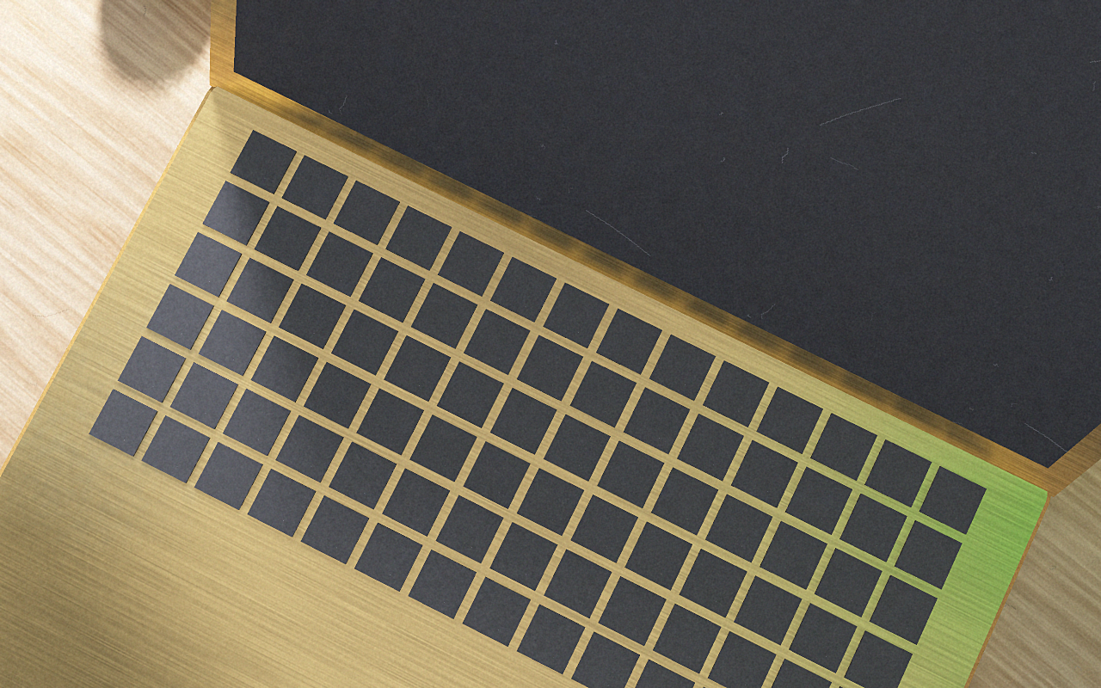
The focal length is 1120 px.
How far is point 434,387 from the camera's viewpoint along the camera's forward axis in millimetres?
357

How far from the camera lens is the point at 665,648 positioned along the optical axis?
0.348 meters

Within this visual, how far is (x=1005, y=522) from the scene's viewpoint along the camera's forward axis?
13.91 inches

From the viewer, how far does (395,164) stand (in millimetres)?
363

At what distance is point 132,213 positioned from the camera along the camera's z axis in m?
0.376

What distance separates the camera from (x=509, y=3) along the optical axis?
0.994 feet

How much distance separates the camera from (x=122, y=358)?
0.358 meters

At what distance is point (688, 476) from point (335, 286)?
0.128m

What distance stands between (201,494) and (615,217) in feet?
0.515

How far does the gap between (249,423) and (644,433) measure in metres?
0.126

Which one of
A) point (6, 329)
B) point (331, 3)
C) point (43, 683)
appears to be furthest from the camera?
point (6, 329)

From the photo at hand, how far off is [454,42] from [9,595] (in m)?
0.220

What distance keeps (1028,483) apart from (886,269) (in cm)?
9.4

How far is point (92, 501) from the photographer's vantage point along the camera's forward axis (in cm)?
35.3

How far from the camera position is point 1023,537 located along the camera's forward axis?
1.157 ft

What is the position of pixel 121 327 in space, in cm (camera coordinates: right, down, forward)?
(-13.8, -0.5, 35.9)

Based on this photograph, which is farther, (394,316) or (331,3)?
(394,316)

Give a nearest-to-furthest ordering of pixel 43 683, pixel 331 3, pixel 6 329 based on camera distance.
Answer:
pixel 331 3 < pixel 43 683 < pixel 6 329

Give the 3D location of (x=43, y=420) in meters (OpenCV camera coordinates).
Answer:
(-0.162, 0.025, 0.356)

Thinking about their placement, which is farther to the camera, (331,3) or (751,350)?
(751,350)

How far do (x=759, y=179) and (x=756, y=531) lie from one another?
0.113 meters

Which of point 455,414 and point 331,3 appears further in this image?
point 455,414

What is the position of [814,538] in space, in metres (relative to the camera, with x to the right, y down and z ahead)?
(0.083, 0.061, 0.352)
